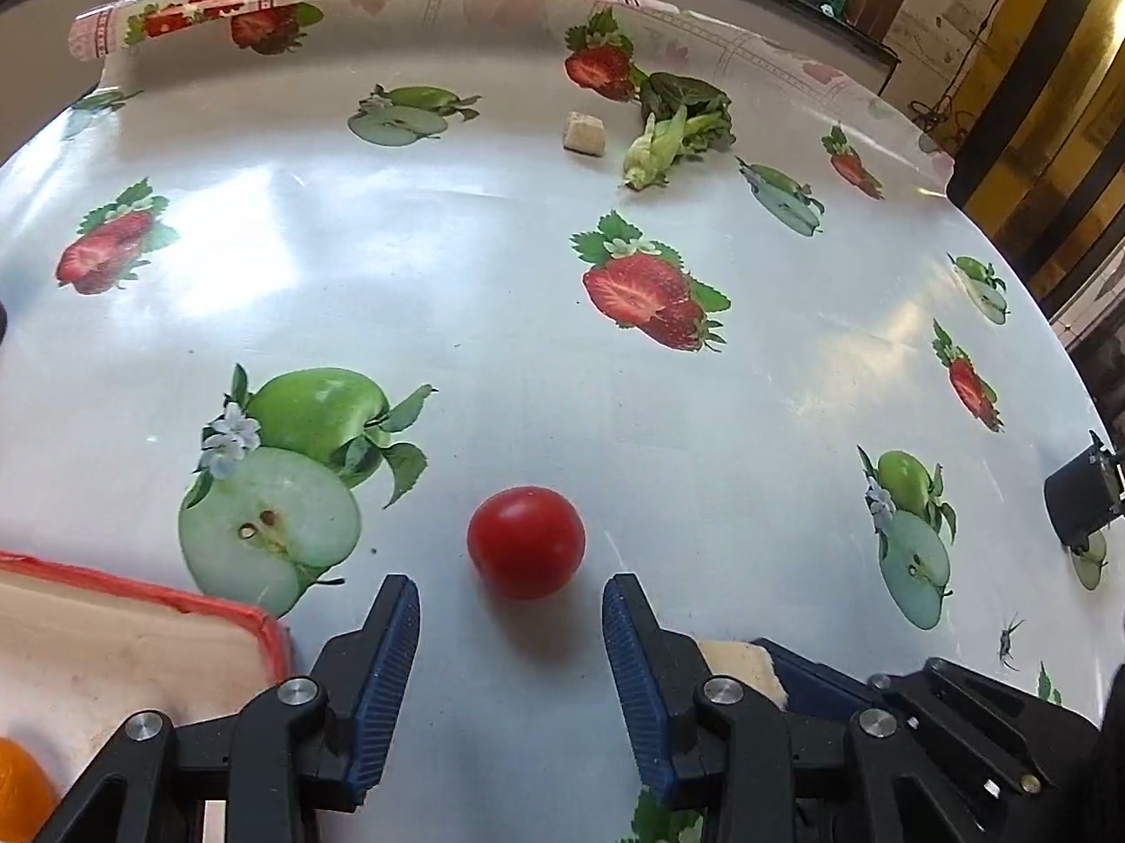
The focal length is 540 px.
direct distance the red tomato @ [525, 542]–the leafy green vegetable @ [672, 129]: 28 centimeters
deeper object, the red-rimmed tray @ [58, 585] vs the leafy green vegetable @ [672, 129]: the leafy green vegetable
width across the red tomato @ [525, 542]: 3 centimeters
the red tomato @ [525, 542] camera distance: 14 centimeters
